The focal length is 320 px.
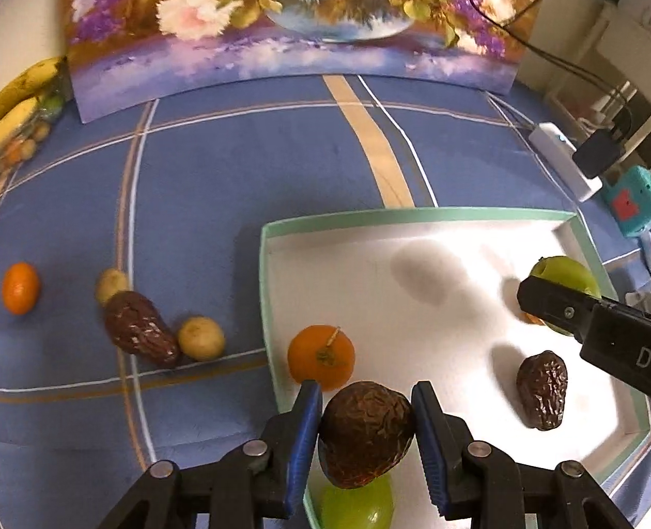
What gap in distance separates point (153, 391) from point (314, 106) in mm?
279

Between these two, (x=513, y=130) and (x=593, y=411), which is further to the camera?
(x=513, y=130)

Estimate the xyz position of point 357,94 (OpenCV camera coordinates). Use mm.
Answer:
(30, -187, 310)

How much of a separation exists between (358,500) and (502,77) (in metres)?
0.529

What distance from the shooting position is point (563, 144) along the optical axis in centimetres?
30.8

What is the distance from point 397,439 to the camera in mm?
93

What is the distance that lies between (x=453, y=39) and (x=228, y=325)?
0.416 m

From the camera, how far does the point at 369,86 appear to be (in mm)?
326

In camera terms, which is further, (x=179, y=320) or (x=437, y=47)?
(x=437, y=47)

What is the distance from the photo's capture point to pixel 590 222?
282 mm

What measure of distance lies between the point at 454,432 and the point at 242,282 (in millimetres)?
154

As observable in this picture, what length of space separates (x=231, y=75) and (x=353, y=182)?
20.6 centimetres

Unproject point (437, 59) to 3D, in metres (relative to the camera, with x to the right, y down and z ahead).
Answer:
(0.135, -0.275, 0.335)

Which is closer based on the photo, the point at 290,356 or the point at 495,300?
the point at 290,356

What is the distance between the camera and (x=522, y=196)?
0.272 m

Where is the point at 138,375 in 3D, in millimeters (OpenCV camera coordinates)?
(-116, 63, 160)

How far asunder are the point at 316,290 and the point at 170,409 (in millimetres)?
116

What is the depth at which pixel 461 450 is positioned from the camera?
0.068 metres

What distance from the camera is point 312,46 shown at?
0.976 feet

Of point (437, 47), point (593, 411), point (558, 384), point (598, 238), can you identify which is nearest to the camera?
point (558, 384)

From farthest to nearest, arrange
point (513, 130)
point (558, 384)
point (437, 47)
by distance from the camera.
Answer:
point (513, 130)
point (437, 47)
point (558, 384)

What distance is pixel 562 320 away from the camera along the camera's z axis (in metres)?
0.107

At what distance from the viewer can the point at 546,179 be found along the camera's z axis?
30.0 centimetres
